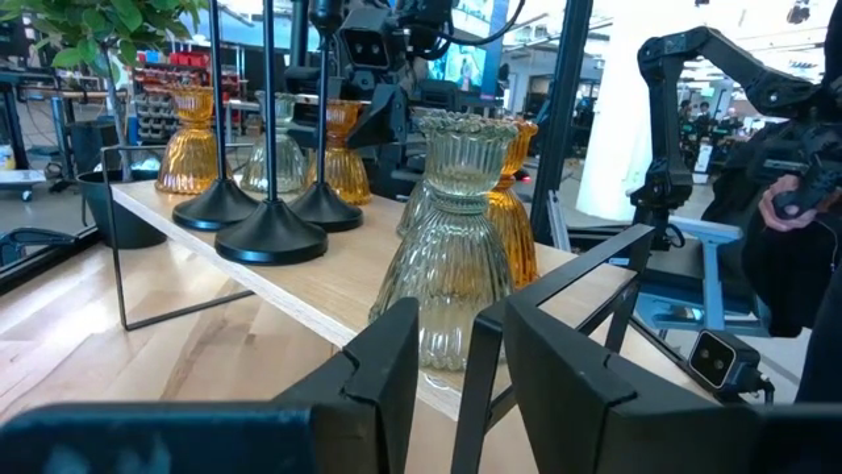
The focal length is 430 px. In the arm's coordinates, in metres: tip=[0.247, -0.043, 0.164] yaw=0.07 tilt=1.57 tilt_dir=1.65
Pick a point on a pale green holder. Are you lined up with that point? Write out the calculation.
Pale green holder: at (453, 250)
Going straight down, the gripper lands: below the image
Error right in the image ≈ 0.001 m
Error up in the image ≈ 0.051 m
Image right, in the arm's axes = (cos(yaw), sin(yaw)) = (cos(0.07), sin(0.07)) = (0.998, 0.070)
Image up, in the arm's axes = (-sin(yaw), cos(yaw)) = (-0.070, 0.998)
Move = error right × image right + error up × image up = 0.001 × (0.998, 0.070) + 0.051 × (-0.070, 0.998) = (-0.003, 0.051) m
Goal = tip + move = (0.247, -0.043) + (-0.003, 0.051) = (0.244, 0.008) m
Length of the move = √((-0.003)² + 0.051²) = 0.051 m
Lined up (within 0.02 m)? 0.051 ≥ 0.02, so no
